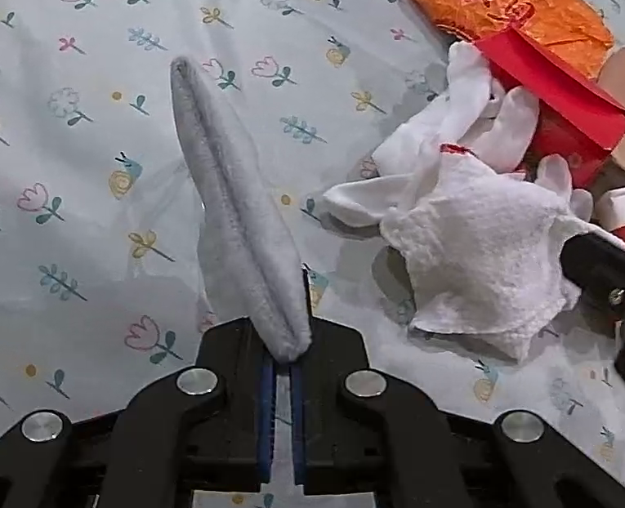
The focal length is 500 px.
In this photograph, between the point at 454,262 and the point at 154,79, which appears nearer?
the point at 454,262

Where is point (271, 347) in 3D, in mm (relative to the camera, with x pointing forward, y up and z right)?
(99, -19, -8)

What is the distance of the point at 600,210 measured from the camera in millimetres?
244

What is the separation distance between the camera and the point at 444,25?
28.8 centimetres

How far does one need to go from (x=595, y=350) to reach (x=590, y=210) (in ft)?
0.266

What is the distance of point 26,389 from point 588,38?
0.360 meters

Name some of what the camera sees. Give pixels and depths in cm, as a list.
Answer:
- folded grey cloth [237, 211]: 10.4 cm

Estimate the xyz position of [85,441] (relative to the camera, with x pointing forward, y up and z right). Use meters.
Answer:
(0.076, -0.034, -0.038)

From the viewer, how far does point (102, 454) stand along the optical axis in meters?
0.074

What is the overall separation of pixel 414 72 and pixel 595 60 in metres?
0.119

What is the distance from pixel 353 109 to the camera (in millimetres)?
259

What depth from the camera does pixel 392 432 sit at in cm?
7.6

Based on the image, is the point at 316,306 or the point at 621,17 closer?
the point at 316,306

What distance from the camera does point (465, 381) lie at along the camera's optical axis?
0.753ft

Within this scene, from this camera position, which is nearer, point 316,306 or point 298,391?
point 298,391

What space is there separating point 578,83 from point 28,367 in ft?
0.948

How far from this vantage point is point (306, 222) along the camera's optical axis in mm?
233

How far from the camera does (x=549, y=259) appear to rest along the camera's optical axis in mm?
217
